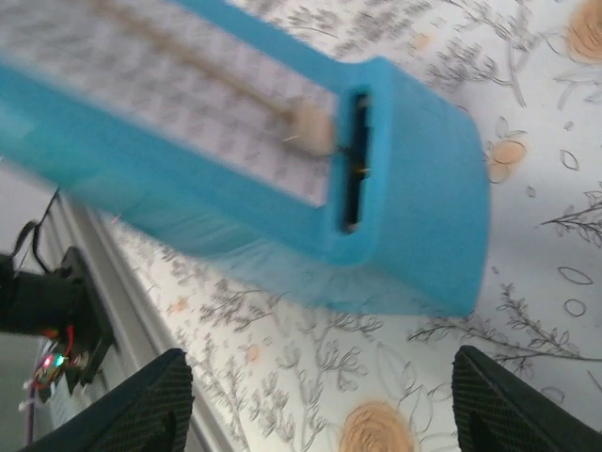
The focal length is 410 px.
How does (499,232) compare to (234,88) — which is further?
(499,232)

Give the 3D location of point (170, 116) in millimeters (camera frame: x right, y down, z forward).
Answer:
(-34, -29, 107)

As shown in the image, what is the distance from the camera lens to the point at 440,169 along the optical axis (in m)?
0.152

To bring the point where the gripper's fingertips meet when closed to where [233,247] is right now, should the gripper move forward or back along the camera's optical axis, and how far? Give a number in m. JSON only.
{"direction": "forward", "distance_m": 0.044}

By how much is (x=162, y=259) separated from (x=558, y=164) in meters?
0.306

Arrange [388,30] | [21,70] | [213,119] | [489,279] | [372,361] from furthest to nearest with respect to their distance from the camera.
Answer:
1. [388,30]
2. [372,361]
3. [489,279]
4. [213,119]
5. [21,70]

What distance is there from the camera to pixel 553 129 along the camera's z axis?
0.521 feet

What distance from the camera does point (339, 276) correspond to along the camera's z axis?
143mm

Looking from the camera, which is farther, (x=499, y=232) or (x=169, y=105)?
(x=499, y=232)

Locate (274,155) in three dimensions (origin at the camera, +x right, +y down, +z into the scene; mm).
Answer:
(-8, -21, 122)

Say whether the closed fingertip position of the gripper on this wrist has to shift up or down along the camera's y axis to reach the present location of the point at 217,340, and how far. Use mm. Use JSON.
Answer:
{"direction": "down", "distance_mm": 41}

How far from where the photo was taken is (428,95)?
161 mm

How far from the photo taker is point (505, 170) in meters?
0.168

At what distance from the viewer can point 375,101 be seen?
14.5cm

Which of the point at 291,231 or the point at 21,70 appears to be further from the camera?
the point at 291,231

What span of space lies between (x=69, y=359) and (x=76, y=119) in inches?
15.01

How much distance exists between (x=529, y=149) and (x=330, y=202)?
94 millimetres

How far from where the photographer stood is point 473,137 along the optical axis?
17.7 cm

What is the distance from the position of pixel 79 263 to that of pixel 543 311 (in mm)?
479

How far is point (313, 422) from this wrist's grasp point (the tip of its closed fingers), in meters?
0.120

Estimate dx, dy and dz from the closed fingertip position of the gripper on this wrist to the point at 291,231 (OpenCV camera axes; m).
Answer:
(-0.009, -0.033, 0.028)

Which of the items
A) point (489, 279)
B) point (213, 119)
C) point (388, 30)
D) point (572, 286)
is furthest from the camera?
point (388, 30)

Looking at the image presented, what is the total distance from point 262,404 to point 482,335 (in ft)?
0.421

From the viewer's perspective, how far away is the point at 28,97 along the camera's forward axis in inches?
3.66

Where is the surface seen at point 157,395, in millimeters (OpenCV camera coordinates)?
(-27, 33, 78)

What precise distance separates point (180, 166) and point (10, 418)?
0.550 m

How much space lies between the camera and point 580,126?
15.2 centimetres
